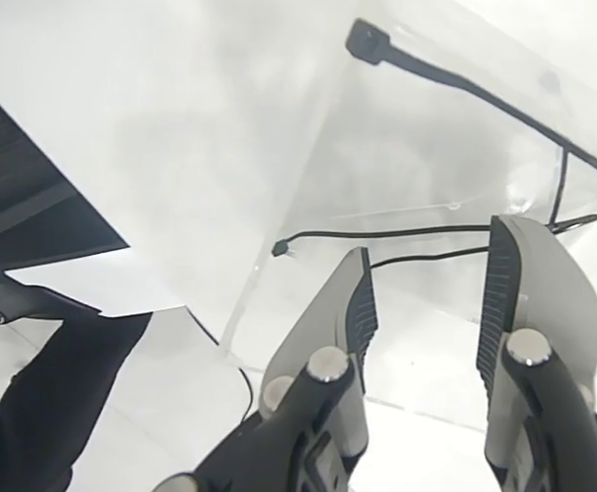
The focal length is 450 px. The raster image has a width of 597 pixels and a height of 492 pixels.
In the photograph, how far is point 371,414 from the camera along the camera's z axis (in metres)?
0.206

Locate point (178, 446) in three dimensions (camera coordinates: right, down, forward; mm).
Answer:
(-385, 709, 1747)

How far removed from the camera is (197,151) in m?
0.133

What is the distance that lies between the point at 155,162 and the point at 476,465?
0.714ft

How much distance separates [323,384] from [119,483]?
7.364 ft

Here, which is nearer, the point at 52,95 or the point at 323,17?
the point at 323,17

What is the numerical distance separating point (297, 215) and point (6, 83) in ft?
0.244

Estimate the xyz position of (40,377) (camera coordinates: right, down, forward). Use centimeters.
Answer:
(-39.1, 21.5, 87.2)

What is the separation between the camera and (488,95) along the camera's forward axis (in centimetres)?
10.3

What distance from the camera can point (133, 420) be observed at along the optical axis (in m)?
1.668

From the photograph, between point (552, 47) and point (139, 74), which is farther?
point (139, 74)

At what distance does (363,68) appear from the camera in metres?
0.108

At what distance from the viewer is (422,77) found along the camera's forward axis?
0.105 metres

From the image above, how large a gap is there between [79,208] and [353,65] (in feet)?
1.825

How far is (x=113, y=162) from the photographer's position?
141mm

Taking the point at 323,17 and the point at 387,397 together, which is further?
the point at 387,397

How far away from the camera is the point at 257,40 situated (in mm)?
110
